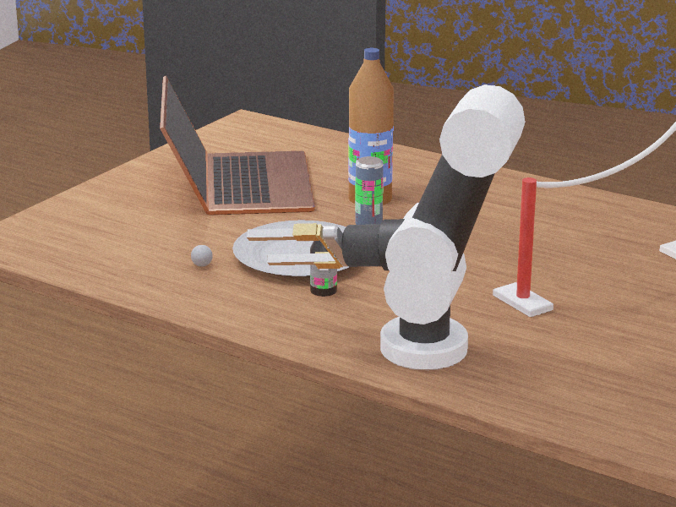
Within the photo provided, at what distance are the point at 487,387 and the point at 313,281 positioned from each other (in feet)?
1.432

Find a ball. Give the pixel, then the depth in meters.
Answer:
(201,255), 2.856 meters

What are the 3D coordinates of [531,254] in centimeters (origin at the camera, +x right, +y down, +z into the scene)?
(33.1, 0.2, 269.5)

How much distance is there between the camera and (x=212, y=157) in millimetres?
3358

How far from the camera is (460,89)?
6282 mm

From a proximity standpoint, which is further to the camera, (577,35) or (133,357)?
(577,35)

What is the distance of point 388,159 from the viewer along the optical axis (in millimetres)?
3119

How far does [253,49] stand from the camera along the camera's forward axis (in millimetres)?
4696

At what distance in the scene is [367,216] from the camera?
9.915 ft

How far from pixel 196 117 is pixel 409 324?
2.512m

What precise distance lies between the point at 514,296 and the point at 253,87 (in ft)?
7.107

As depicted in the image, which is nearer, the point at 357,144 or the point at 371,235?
the point at 371,235

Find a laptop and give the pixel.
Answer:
(235, 171)

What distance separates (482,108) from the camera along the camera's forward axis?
2330 millimetres

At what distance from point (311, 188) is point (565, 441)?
3.444ft

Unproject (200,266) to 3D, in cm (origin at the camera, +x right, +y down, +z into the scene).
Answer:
(-25.1, 2.4, 287.4)

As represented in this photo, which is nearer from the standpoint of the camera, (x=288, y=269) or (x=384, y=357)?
(x=384, y=357)

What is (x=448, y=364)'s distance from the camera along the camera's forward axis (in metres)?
2.523

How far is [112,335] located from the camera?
4.332 m
